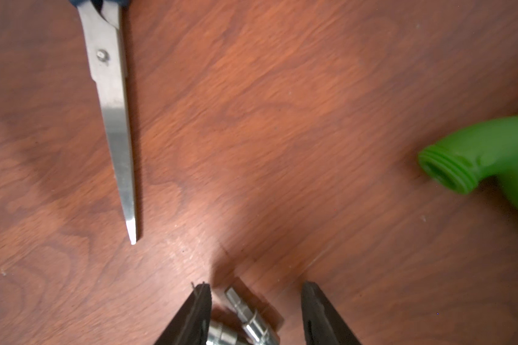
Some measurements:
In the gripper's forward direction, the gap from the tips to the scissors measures forty-four millimetres.
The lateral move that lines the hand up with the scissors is sixty-eight millimetres to the left.
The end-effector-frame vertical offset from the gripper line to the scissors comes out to one hundred eight millimetres up.
